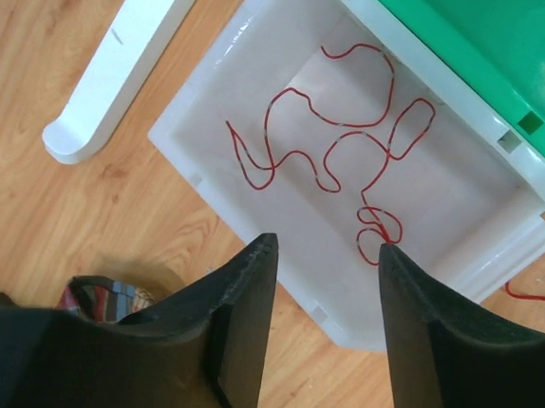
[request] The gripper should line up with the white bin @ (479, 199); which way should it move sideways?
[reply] Right.
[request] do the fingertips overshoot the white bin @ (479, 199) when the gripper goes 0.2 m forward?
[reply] Yep.
